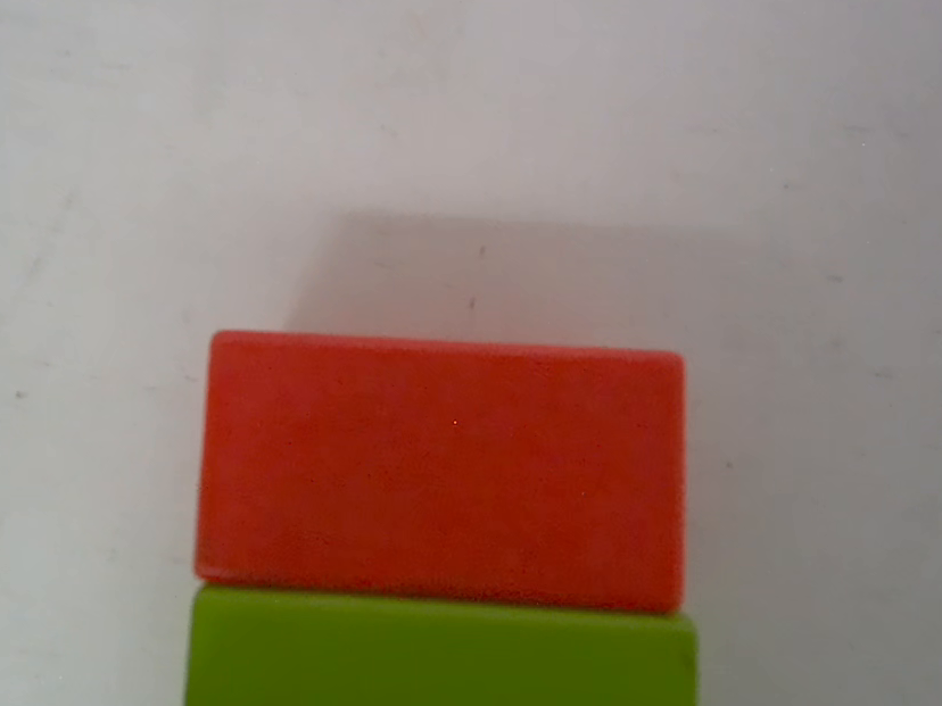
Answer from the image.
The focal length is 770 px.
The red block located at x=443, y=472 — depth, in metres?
around 0.090 m
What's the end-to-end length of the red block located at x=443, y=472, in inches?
around 2.2 in
